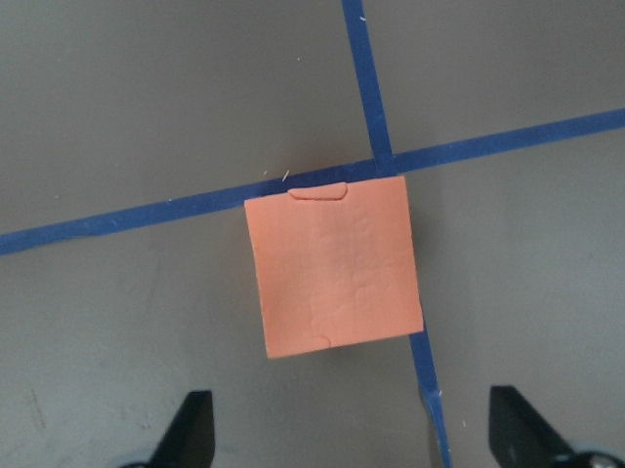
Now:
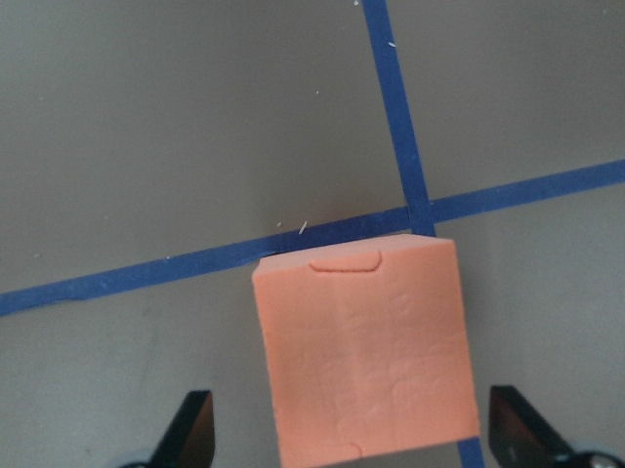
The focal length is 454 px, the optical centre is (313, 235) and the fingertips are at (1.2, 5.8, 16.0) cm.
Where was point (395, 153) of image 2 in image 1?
[364, 113]
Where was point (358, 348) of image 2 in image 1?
[328, 261]
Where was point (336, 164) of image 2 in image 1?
[314, 122]
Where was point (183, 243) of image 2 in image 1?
[182, 188]
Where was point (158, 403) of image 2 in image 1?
[162, 324]
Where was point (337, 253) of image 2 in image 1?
[312, 189]
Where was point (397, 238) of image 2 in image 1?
[363, 181]
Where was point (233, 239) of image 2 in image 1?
[226, 185]
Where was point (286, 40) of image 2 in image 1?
[272, 15]
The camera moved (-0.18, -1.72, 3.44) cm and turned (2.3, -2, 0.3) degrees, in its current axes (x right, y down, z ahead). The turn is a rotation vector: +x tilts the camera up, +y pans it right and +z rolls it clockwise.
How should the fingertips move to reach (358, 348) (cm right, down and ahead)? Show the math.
In image 1: (328, 261)
Lens distortion: small
Without the rotation = (328, 261) rotated by (-2.3, 2, -0.3) degrees = (344, 279)
Shift in y = 279 − 348 = -69 px
Pixels from centre = 279 − 235 = 44 px
Depth = (focal length × move down − pixels from centre × move ahead) ÷ shift = (454 × (-1.72) − 44 × 3.44) ÷ (-69) = (-780.88 − 151.36) ÷ (-69) = -932.24 ÷ (-69) = 13.5 cm
Right of the camera = (x − centre x) × depth ÷ focal length = (358 − 313) × 13.5 ÷ 454 = 1.3 cm
Down from the camera = (y − centre y) × depth ÷ focal length = (348 − 235) × 13.5 ÷ 454 = 3.4 cm
Offset = (right, down, depth) − fingertips = (1.3, 3.4, 13.5) − (1.2, 5.8, 16.0) = (0.1, -2.4, -2.5) cm
Is that point where the fingertips would close? no
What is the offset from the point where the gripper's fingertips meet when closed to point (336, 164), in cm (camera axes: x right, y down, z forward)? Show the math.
In image 1: (314, 122)
Lens distortion: small
Without the rotation = (314, 122) rotated by (-2.3, 2, -0.3) degrees = (329, 141)
Shift in y = 141 − 164 = -23 px
Pixels from centre = 141 − 235 = -94 px
Depth = (focal length × move down − pixels from centre × move ahead) ÷ shift = (454 × (-1.72) − (-94) × 3.44) ÷ (-23) = (-780.88 − (-323.36)) ÷ (-23) = -457.52 ÷ (-23) = 19.9 cm
Right of the camera = (x − centre x) × depth ÷ focal length = (336 − 313) × 19.9 ÷ 454 = 1.0 cm
Down from the camera = (y − centre y) × depth ÷ focal length = (164 − 235) × 19.9 ÷ 454 = -3.1 cm
Offset = (right, down, depth) − fingertips = (1.0, -3.1, 19.9) − (1.2, 5.8, 16.0) = (-0.2, -8.9, 3.9) cm
Is that point where the fingertips would close? no
